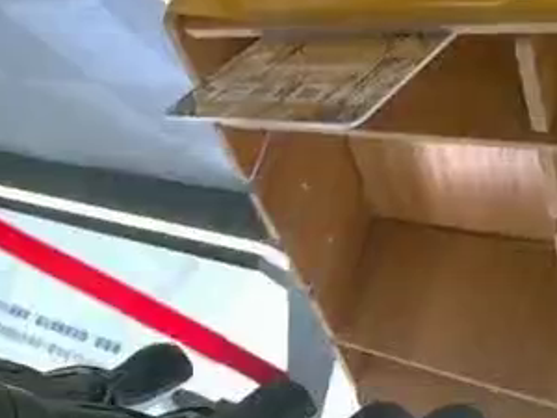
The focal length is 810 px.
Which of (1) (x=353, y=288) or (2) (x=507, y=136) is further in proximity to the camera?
(1) (x=353, y=288)

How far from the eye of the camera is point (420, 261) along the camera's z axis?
0.292m

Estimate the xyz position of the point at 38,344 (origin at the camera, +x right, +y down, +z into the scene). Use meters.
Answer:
(-1.090, 0.615, 3.626)

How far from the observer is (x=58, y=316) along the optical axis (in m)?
3.617

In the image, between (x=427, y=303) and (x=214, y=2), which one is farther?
(x=427, y=303)

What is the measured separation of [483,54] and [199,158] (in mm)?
3101

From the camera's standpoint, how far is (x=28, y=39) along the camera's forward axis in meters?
2.704

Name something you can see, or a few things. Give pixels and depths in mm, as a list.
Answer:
- pale patterned card [316, 78]: 172 mm

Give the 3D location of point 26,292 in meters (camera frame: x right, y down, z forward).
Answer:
(-1.171, 0.389, 3.729)

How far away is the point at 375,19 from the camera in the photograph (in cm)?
18.1

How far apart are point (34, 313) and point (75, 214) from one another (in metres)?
0.513

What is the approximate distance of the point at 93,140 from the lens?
11.484 ft

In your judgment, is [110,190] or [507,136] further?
[110,190]

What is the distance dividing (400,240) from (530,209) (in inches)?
2.12

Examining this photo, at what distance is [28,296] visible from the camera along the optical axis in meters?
3.724

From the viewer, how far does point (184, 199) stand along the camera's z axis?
363.7 centimetres

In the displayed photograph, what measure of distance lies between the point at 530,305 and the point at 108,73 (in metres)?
2.618

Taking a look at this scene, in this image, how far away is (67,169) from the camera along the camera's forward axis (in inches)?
157.22
